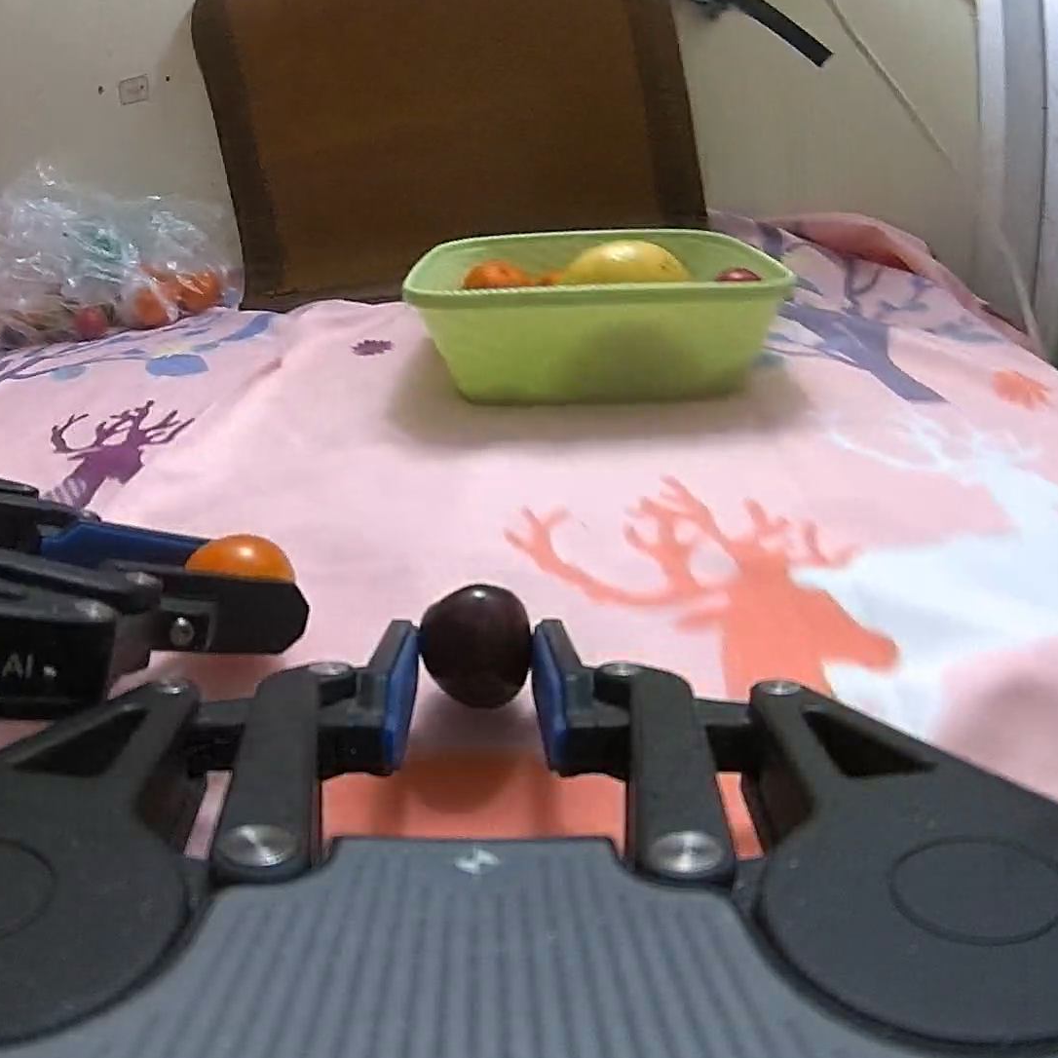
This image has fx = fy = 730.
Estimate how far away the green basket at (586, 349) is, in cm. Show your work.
Physical span ≈ 14.8 cm
Edges: (423, 324), (777, 310)
Span in the image = √((777 − 423)² + (324 − 310)²) = 354 px
Distance from the camera = focal length × physical span / span in the image = 730 × 14.8 / 354 = 30.5 cm
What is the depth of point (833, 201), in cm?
51.4
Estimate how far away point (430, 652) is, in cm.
13.2
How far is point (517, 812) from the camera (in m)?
0.139
